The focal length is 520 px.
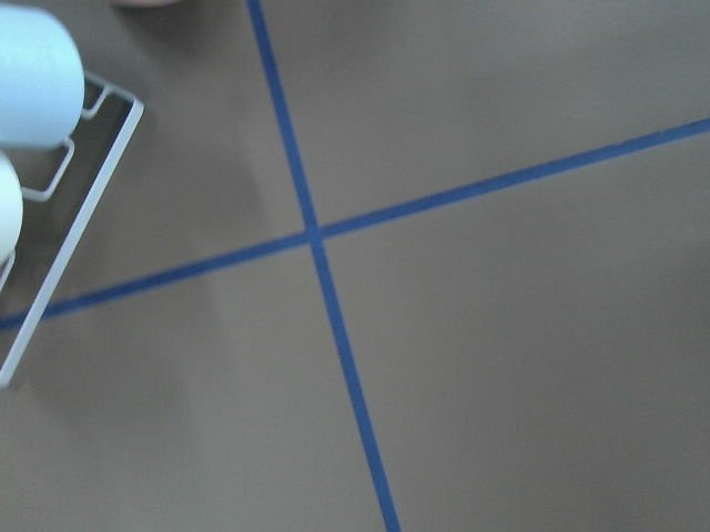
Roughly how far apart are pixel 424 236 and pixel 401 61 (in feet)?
0.44

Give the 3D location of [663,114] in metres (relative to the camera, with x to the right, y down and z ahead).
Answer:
(0.229, -0.115, 0.382)

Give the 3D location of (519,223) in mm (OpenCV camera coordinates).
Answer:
(120, -34, 379)

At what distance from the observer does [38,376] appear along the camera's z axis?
374 millimetres

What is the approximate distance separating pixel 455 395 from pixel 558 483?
3.77 inches

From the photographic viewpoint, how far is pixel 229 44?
1.273ft

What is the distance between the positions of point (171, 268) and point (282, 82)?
0.16 metres

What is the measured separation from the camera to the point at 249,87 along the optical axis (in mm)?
386

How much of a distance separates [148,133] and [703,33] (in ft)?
1.39

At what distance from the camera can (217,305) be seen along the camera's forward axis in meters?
0.38

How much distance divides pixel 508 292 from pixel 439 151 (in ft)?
0.38

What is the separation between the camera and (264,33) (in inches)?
15.29

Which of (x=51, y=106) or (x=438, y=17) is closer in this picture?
(x=51, y=106)

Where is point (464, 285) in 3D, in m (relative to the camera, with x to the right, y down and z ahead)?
(0.079, 0.012, 0.376)

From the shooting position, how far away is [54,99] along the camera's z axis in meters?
0.28

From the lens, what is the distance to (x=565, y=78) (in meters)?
0.39

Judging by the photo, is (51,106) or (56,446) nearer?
(51,106)

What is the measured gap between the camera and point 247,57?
38.7 cm

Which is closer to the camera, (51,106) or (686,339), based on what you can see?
(51,106)

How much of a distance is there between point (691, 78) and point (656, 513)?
32.0cm

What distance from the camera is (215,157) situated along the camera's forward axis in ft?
1.26
